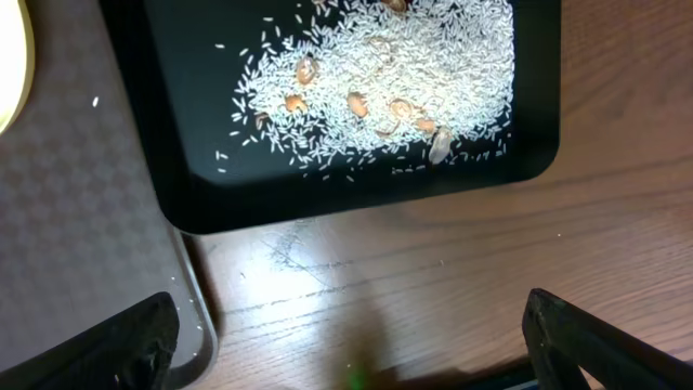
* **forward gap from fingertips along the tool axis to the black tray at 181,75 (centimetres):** 18.2
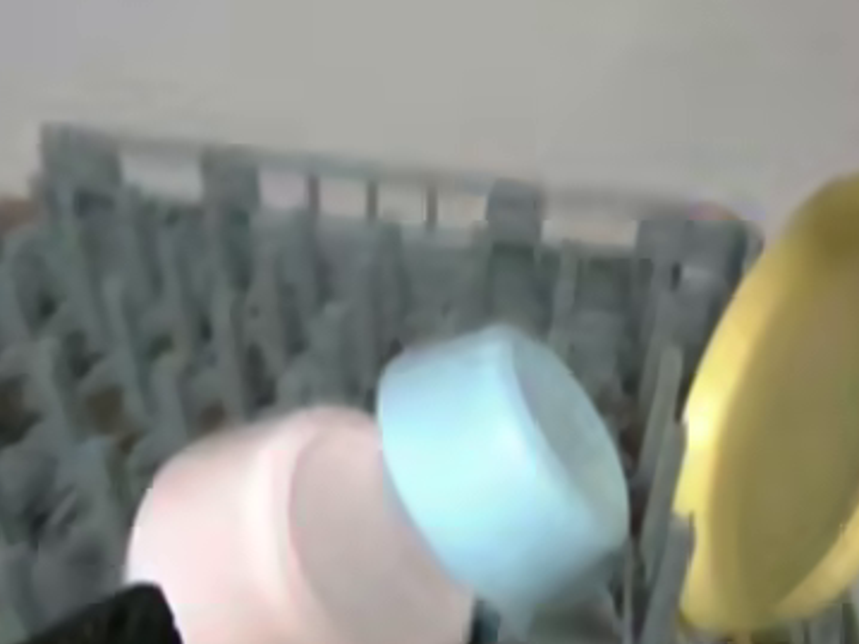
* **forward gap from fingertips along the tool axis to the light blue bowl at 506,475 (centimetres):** 14.1
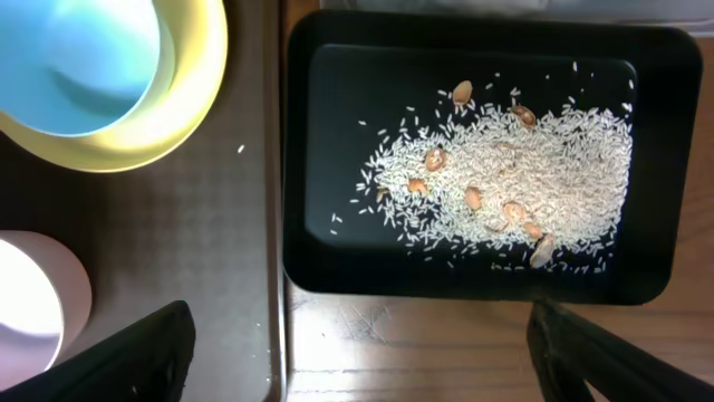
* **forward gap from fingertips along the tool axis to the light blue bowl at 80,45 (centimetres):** 21.1
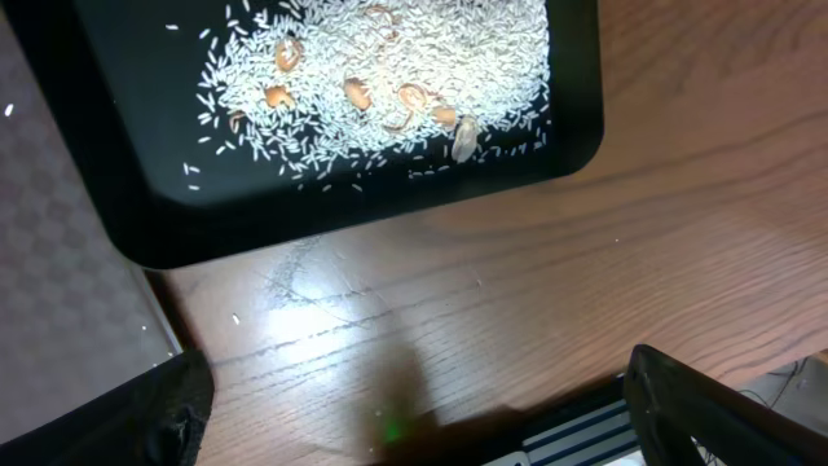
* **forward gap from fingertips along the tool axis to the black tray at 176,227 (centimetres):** 15.7
